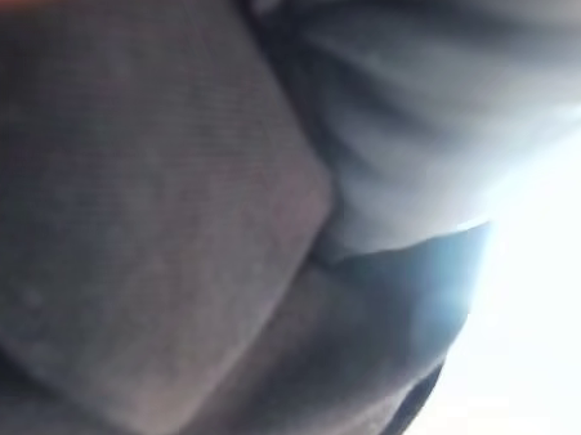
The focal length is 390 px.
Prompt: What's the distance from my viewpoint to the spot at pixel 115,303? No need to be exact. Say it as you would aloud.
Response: fifty-three millimetres

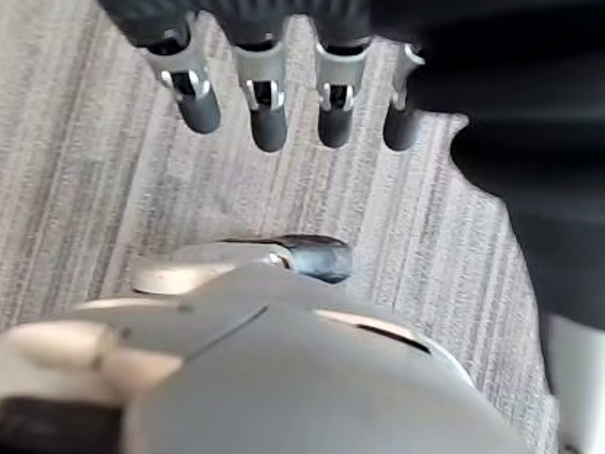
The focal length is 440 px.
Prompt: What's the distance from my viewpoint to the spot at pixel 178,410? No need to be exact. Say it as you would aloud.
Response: ninety-one millimetres

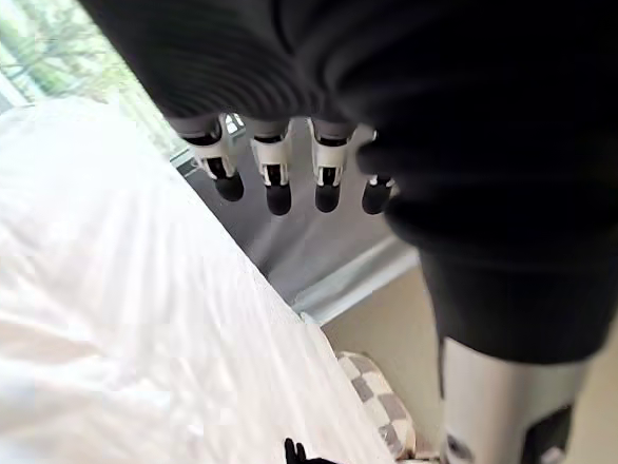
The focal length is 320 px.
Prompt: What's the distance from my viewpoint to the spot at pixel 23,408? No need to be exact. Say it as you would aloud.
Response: one hundred fifty-two millimetres

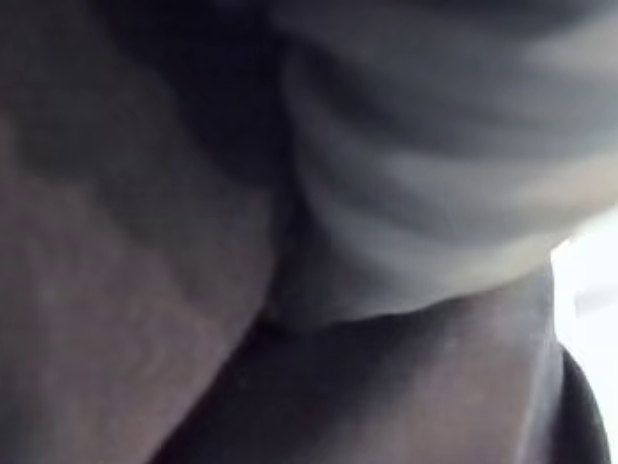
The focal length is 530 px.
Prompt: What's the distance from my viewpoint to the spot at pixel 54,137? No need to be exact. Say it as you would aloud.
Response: sixty-five millimetres

